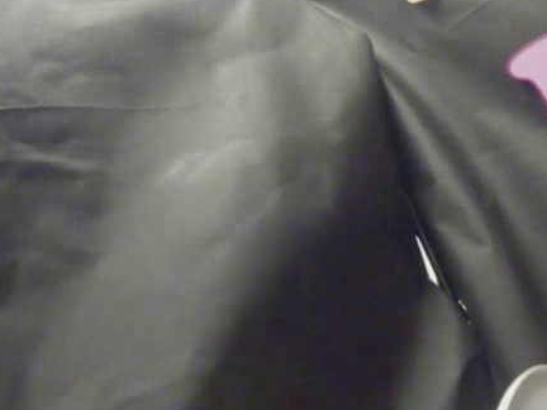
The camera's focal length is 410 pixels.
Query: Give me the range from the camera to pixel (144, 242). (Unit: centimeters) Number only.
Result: 38.3
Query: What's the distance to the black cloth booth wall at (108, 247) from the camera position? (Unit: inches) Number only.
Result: 14.9
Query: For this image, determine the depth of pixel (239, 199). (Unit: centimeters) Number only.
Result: 42.3
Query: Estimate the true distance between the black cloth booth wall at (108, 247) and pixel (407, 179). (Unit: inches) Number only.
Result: 19.5
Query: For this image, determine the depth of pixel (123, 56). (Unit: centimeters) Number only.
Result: 55.1
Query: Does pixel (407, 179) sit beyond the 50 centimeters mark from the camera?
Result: yes
